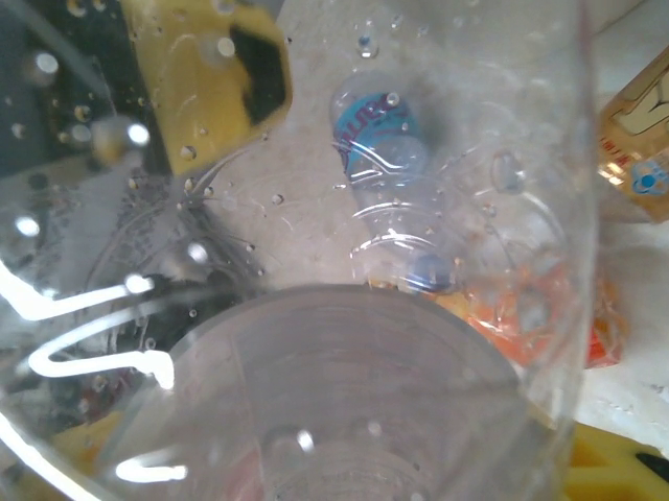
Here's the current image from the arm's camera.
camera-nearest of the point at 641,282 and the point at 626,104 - the point at 626,104
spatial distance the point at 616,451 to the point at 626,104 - 19.6 cm
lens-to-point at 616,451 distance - 6.3 cm
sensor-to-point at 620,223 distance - 24.4 cm
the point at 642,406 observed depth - 22.2 cm
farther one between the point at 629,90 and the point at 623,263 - the point at 623,263
